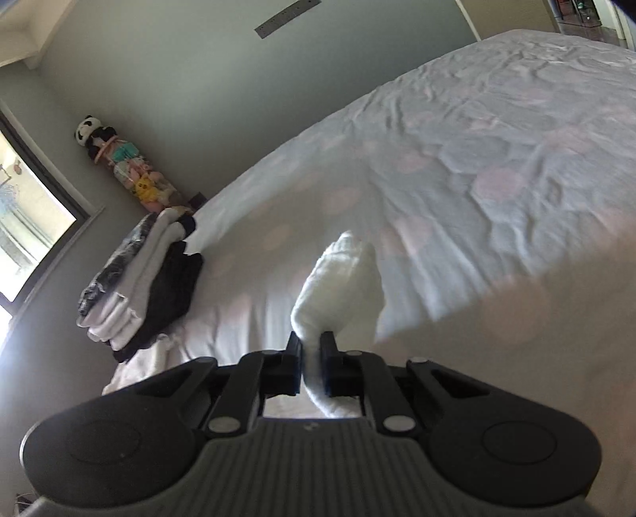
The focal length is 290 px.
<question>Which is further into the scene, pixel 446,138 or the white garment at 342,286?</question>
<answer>My answer is pixel 446,138.</answer>
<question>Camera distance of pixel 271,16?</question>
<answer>Close to 50.7 inches.</answer>
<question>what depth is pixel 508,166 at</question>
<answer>Roughly 13.1 inches from the viewpoint.</answer>
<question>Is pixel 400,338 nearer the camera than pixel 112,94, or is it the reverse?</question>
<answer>Pixel 400,338 is the nearer one.</answer>
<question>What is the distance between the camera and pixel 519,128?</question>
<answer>About 14.1 inches from the camera.</answer>
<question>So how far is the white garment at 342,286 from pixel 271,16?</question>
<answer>It's about 74.9 inches.</answer>
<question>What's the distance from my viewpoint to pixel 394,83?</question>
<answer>I'd say 35.0 inches.</answer>
